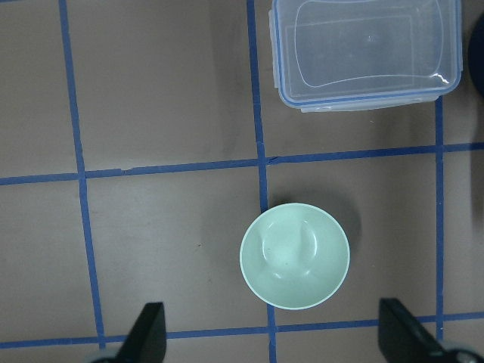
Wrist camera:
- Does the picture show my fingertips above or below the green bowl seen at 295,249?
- below
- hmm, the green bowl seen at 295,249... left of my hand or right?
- right
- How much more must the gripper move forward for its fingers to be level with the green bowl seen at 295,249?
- about 315 millimeters
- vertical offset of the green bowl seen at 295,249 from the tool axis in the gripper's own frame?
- down by 64 millimeters
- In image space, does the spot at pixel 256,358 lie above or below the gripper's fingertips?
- below
